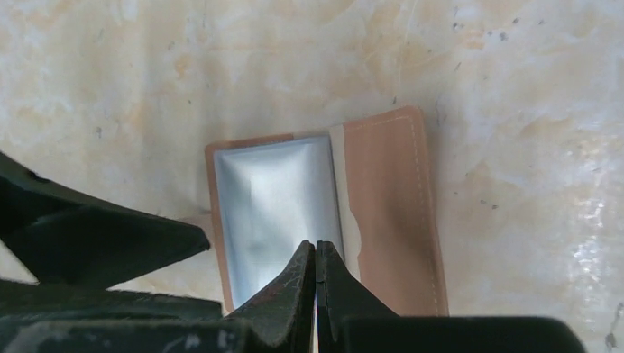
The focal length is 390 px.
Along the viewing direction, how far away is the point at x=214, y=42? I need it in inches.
About 9.1 in
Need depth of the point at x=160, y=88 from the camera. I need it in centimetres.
About 25.1 cm
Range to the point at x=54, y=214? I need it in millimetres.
About 173 mm
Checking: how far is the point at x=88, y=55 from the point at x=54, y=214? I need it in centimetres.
About 14.7 cm
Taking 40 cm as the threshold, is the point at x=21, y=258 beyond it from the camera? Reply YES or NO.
NO
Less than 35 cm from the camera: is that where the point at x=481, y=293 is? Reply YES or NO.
YES
